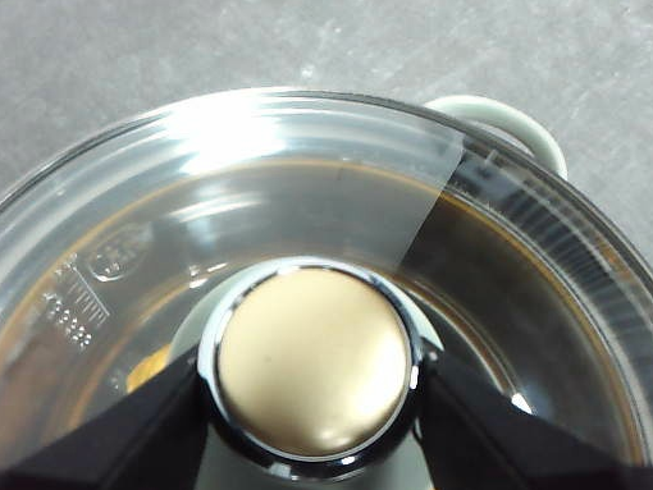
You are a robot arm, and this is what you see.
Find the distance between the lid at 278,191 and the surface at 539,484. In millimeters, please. 158 mm
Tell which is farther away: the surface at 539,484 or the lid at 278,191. the lid at 278,191
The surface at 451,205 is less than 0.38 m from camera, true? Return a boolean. true
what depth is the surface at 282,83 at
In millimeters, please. 396 mm
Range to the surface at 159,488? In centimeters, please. 10.0 cm
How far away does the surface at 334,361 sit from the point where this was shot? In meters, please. 0.107 m
